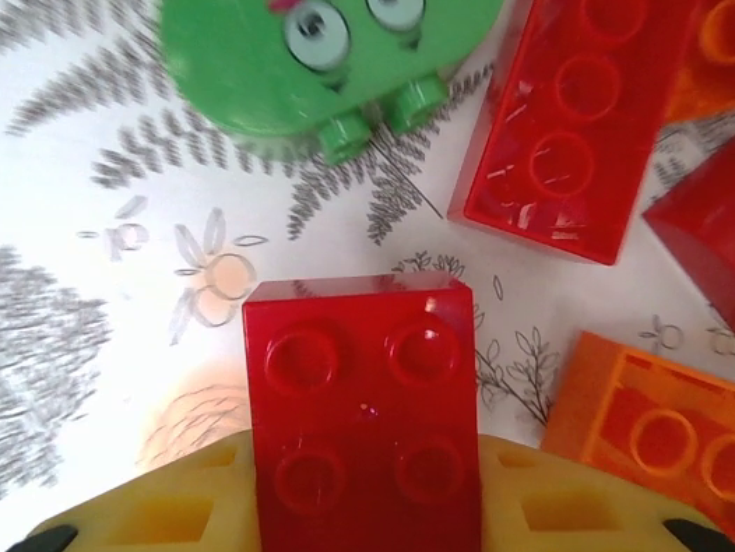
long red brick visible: yes
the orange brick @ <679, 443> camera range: 11.1 centimeters
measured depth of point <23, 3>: 11.9 centimeters
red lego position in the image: <365, 422>
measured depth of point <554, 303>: 13.0 centimeters
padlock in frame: no
